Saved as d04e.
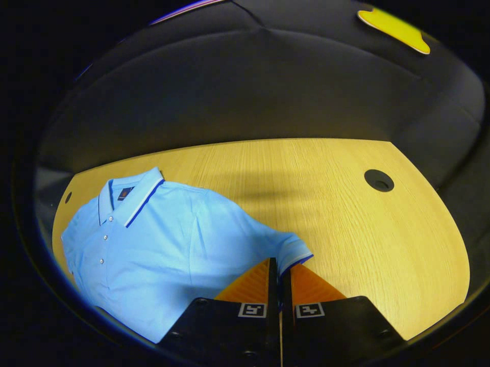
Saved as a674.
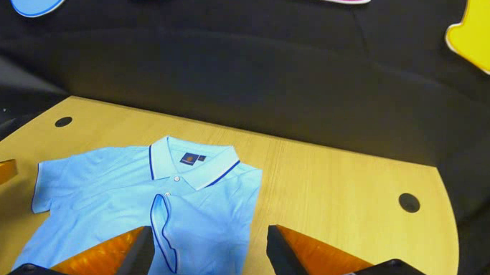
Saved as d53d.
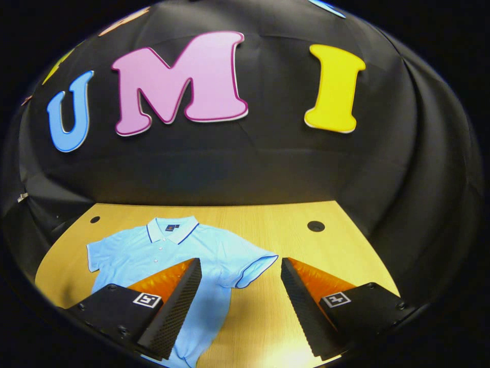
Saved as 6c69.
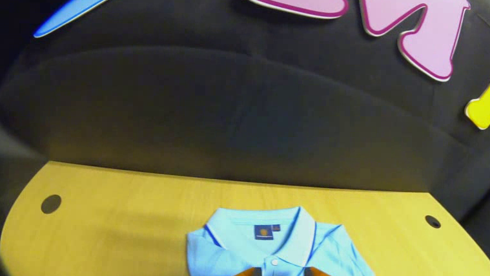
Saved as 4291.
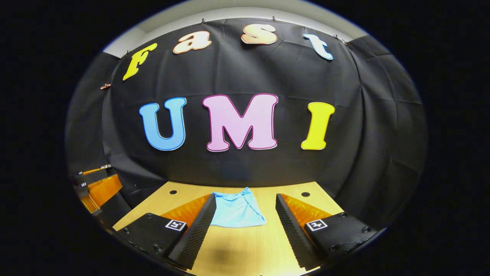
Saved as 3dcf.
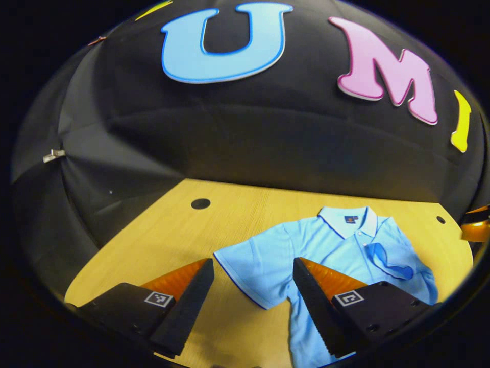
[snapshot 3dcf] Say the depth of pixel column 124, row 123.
Pixel column 124, row 123 sits about 36.6 cm away.
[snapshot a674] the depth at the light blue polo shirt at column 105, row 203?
Looks like 29.8 cm.
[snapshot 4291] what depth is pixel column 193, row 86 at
Maybe 51.3 cm.
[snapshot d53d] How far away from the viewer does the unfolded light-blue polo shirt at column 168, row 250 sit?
I'd estimate 35.6 cm.
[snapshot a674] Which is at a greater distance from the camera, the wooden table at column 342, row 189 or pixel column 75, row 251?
It would be the wooden table at column 342, row 189.
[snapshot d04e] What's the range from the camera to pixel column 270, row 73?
It's 17.3 cm away.
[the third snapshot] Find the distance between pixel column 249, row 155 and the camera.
Pixel column 249, row 155 sits about 42.7 cm away.
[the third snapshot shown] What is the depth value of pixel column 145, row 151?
I'd say 39.8 cm.
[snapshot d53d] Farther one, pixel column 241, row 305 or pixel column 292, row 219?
Pixel column 292, row 219.
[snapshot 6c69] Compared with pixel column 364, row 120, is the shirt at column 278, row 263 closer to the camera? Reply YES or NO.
YES
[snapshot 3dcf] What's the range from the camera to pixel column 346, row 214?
Roughly 34.5 cm from the viewpoint.
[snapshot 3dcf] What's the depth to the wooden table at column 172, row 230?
About 30.9 cm.
